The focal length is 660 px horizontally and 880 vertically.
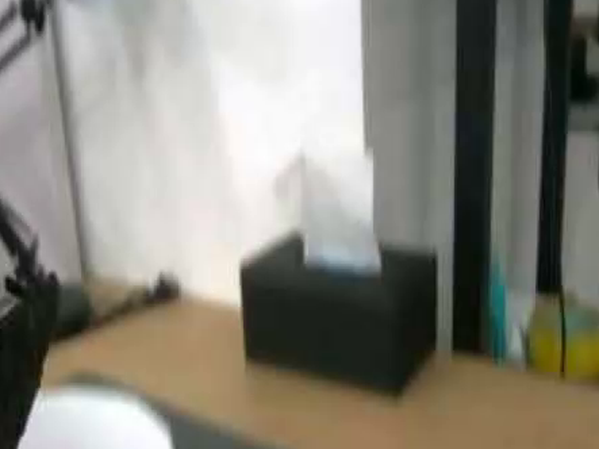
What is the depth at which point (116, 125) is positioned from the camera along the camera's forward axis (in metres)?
1.022

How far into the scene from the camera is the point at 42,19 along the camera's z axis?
2.735 feet

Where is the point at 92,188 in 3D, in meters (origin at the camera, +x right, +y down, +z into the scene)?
(-0.338, -0.042, 1.081)

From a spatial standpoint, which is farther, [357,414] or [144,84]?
[144,84]

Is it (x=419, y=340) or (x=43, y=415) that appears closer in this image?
(x=43, y=415)

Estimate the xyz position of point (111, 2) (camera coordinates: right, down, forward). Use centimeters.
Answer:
(-27.5, -24.1, 98.1)

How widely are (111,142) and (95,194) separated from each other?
0.083 meters

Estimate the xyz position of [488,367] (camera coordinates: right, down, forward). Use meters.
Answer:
(0.216, 0.124, 0.755)

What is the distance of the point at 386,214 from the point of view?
874 millimetres

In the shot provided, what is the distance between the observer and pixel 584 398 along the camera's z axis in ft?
2.251

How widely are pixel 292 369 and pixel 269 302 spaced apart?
0.065 m

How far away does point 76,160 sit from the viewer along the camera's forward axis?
1.090 metres

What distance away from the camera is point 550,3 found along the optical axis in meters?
1.294

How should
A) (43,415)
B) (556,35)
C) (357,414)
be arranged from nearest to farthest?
(43,415) < (357,414) < (556,35)

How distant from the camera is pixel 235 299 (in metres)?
0.956

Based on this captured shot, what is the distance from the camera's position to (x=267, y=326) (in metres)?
0.773

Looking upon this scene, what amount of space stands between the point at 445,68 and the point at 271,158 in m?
0.274

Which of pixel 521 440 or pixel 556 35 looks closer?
pixel 521 440

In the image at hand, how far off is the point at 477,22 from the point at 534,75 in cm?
63.7

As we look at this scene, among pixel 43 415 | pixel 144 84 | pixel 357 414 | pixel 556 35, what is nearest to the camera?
pixel 43 415

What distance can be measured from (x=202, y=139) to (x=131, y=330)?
0.728 ft

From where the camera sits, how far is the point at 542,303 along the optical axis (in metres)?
1.126

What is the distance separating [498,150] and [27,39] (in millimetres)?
857
